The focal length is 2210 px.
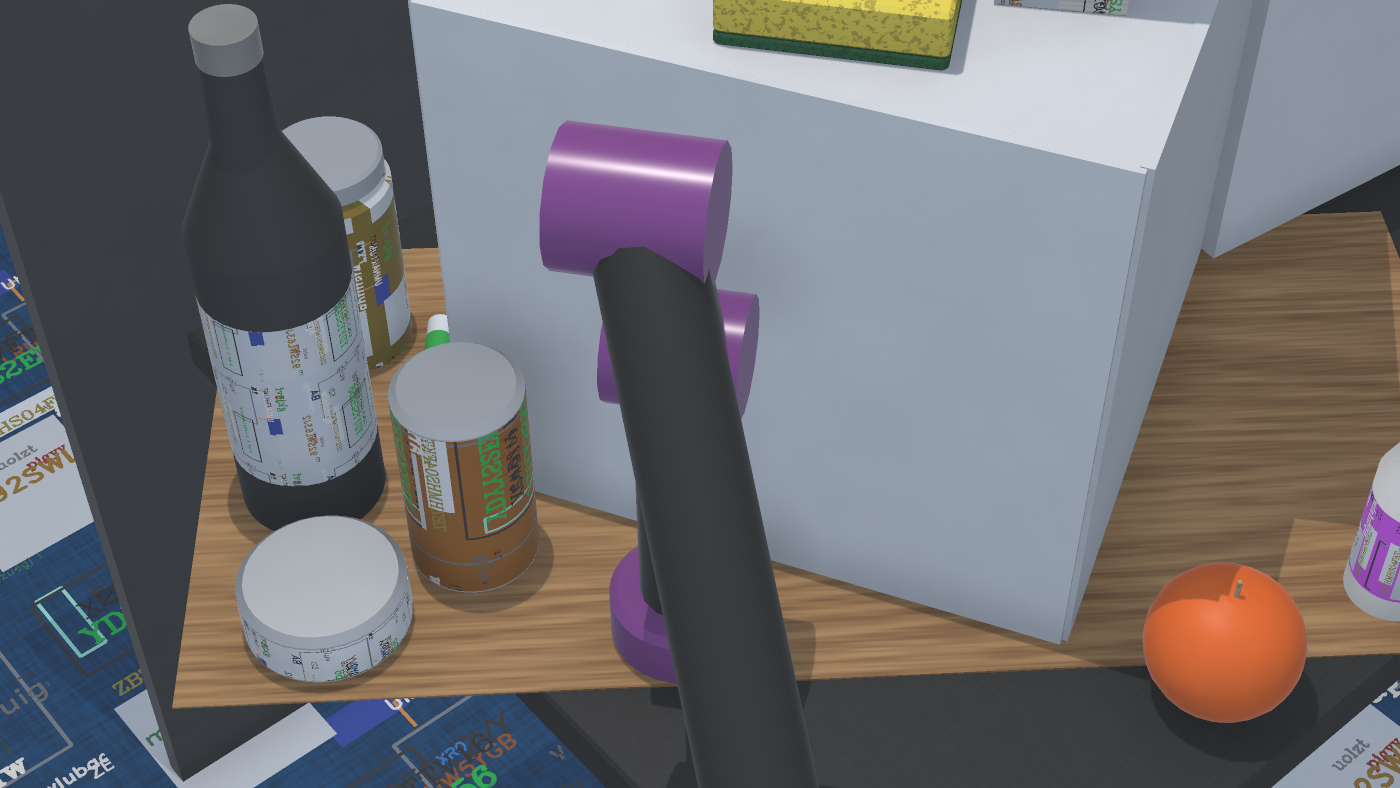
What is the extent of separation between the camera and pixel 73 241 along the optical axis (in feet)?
4.794

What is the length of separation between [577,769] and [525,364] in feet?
2.772

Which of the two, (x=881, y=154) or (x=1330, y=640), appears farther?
(x=1330, y=640)

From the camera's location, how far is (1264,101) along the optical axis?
1219 millimetres

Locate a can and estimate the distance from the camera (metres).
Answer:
(324, 598), 1.081 metres

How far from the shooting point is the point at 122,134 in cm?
143.8

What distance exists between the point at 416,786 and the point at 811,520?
33.93 inches

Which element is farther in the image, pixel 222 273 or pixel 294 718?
pixel 294 718

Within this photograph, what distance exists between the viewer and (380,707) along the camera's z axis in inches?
75.88

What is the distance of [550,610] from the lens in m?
1.119

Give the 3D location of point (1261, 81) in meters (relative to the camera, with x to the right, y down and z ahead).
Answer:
(0.306, -0.171, 1.205)

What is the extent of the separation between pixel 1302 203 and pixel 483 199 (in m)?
0.538

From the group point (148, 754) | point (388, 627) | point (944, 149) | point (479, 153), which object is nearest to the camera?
point (944, 149)

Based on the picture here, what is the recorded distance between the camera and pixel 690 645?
2.588ft

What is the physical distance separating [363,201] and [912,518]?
33.2cm

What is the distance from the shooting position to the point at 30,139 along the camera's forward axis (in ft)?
4.565

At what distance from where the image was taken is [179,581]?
1726 mm

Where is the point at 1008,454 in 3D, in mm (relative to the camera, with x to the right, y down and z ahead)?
(143, 28, 1021)
